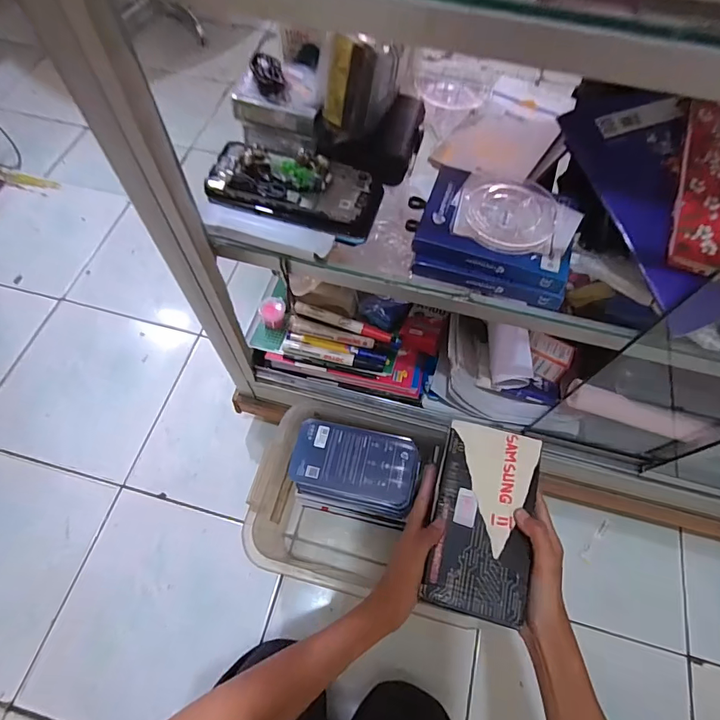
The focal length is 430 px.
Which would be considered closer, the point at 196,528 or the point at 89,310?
the point at 196,528

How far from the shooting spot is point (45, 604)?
0.635 meters

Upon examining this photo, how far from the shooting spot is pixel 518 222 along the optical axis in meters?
0.386

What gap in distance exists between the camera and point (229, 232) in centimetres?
41.2

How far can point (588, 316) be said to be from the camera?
1.973 ft

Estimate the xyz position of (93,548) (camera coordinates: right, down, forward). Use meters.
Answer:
(-0.411, 0.290, 0.670)

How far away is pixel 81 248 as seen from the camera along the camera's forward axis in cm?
92.6

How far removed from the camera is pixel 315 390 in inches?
24.25

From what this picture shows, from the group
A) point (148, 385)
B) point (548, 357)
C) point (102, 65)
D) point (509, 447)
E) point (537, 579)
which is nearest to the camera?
point (102, 65)

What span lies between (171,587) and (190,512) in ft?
0.349

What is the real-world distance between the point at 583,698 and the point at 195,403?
679 mm

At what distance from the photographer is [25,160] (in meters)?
1.116

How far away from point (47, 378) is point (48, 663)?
17.96 inches

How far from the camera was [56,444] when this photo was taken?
2.428ft

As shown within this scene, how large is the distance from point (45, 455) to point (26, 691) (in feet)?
1.085

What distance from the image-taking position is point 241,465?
0.743 meters

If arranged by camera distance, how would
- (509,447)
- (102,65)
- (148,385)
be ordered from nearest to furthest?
(102,65) → (509,447) → (148,385)

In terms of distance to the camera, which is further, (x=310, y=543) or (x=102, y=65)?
(x=310, y=543)

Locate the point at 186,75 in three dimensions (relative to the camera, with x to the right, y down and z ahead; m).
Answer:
(-0.553, -0.910, 1.390)

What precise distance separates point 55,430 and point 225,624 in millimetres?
438

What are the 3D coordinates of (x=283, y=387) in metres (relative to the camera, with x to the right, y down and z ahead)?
(-0.108, 0.038, 0.615)

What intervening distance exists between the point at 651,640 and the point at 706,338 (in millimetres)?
548

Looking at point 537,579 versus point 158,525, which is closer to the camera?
point 537,579
